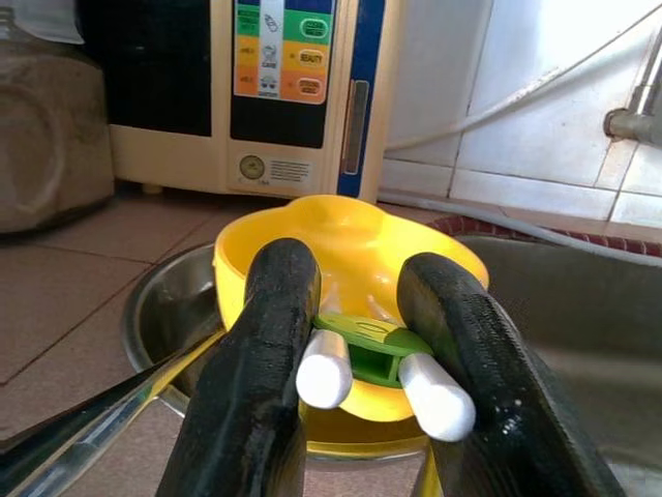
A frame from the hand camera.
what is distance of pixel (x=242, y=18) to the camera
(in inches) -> 11.3 inches or so.
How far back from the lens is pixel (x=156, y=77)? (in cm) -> I'd estimate 30.5 centimetres.
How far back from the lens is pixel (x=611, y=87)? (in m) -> 0.443 metres, roughly.
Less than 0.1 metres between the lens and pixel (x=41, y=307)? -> no
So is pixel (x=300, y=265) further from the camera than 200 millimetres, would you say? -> no
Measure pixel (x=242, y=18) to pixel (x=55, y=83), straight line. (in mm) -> Around 126 millimetres, point to point.
